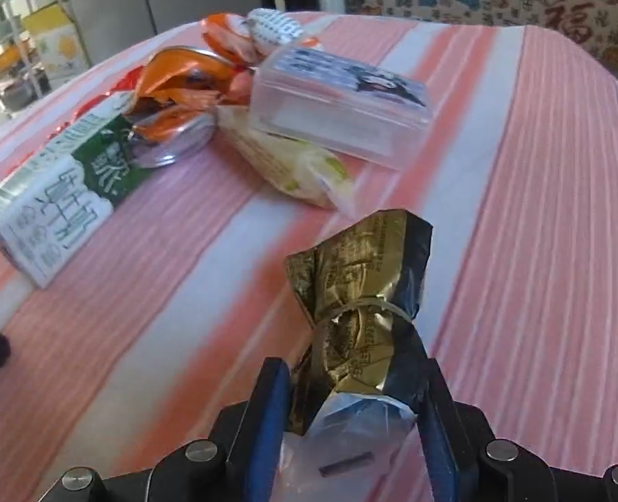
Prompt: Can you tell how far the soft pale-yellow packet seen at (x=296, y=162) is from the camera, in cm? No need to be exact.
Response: About 18 centimetres.

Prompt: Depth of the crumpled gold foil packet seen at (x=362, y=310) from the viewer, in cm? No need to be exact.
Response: About 11 centimetres.

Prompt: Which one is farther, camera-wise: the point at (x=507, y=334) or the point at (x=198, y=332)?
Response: The point at (x=198, y=332).

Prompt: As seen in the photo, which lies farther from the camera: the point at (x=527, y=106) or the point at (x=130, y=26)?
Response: The point at (x=130, y=26).

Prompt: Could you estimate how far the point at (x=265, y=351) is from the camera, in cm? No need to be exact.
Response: About 15 centimetres.

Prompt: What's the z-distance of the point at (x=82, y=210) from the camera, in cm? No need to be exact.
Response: About 20 centimetres.

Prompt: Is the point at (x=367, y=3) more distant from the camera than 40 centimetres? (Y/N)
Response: Y.

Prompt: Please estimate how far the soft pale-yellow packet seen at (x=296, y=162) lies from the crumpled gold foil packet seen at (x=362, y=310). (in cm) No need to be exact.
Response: About 9 centimetres.

